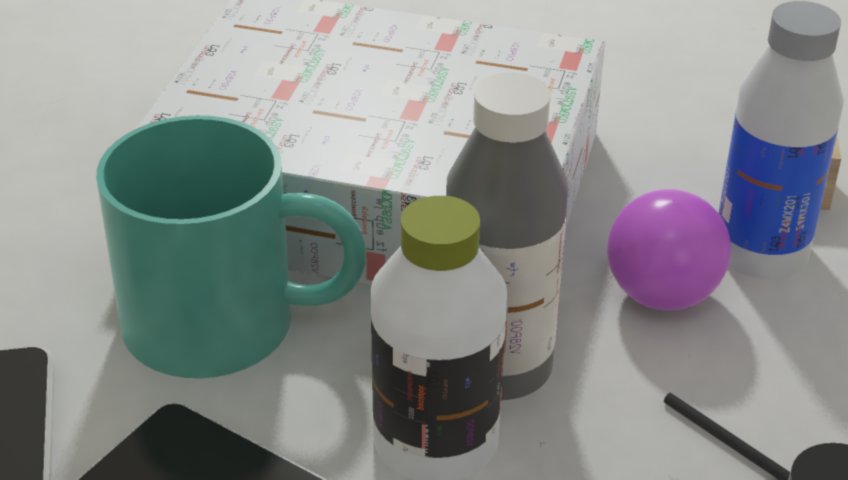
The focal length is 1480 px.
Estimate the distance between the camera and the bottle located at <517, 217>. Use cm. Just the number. 58.8
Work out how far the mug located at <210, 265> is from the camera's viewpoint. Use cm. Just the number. 62.1
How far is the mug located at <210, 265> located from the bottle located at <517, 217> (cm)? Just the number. 13.2
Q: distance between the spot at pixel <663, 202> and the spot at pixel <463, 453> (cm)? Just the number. 15.4
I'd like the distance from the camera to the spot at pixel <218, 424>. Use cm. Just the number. 62.7
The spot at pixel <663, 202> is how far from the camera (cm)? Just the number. 67.1
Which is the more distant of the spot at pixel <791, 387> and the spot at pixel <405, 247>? spot at pixel <791, 387>
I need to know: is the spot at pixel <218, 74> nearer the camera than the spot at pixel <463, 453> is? No
